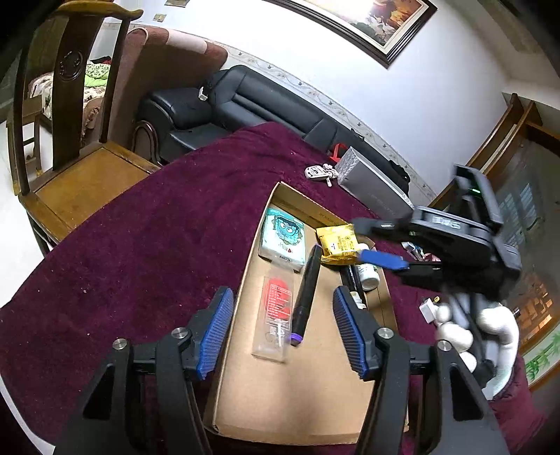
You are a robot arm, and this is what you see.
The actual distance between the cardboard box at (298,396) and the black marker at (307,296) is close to 10.1 cm.
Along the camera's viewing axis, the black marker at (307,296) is 21.3 cm out.
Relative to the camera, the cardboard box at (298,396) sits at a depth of 14.5 cm.
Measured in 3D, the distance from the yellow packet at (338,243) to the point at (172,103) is 118.5 cm.
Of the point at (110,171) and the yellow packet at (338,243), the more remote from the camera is the point at (110,171).
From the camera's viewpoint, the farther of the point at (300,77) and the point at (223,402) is the point at (300,77).
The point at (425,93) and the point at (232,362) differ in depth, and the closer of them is the point at (232,362).
